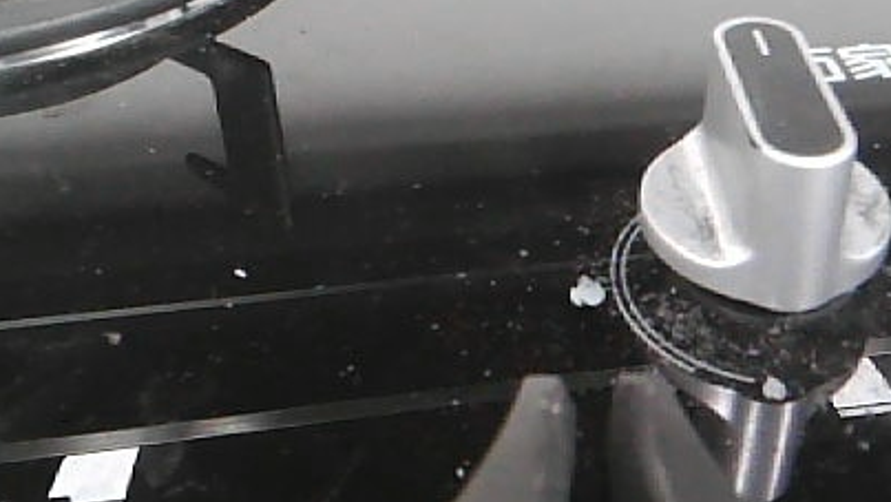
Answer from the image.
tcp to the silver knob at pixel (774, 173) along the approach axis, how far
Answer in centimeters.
5.2 cm in the pointing direction.

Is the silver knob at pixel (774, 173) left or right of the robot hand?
Confirmed: right.

